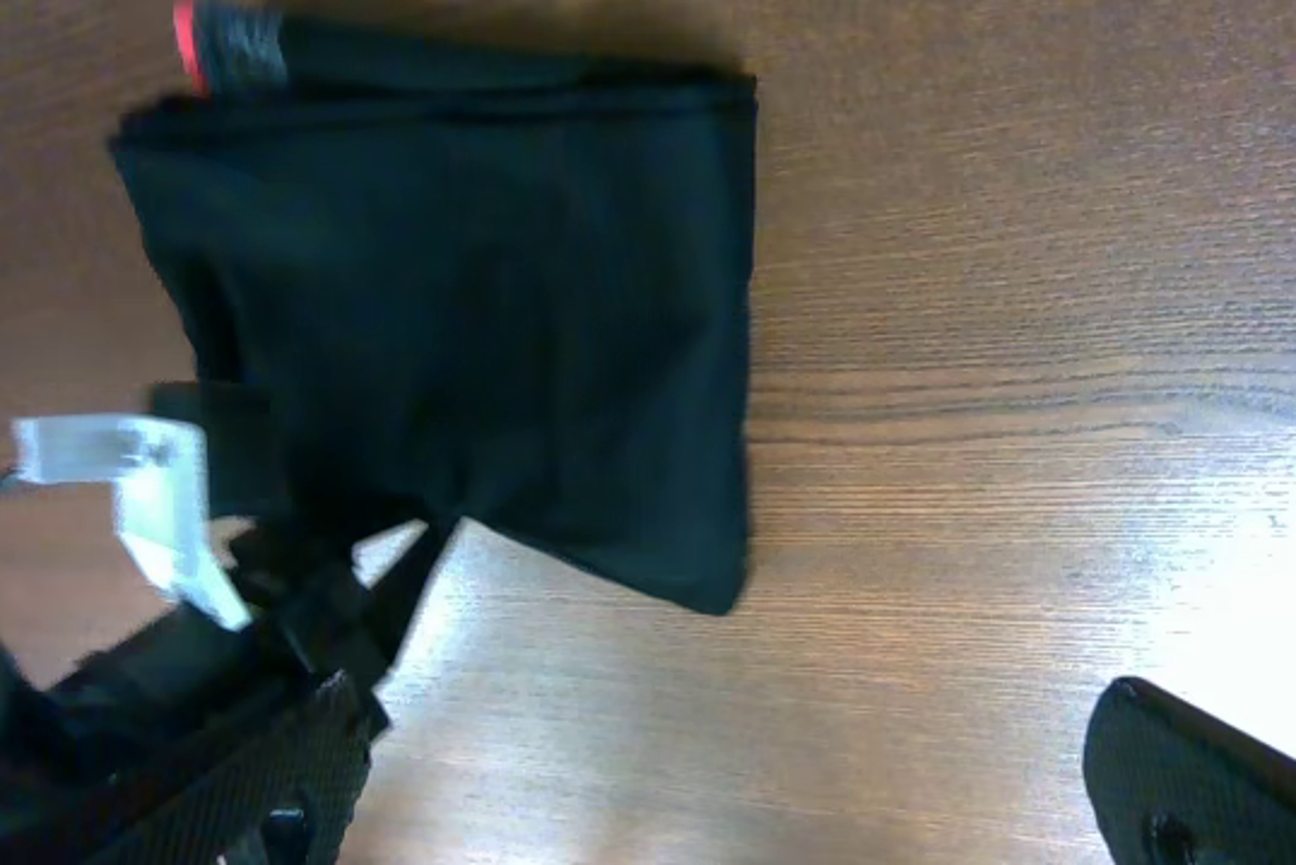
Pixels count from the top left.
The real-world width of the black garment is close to 18 centimetres.
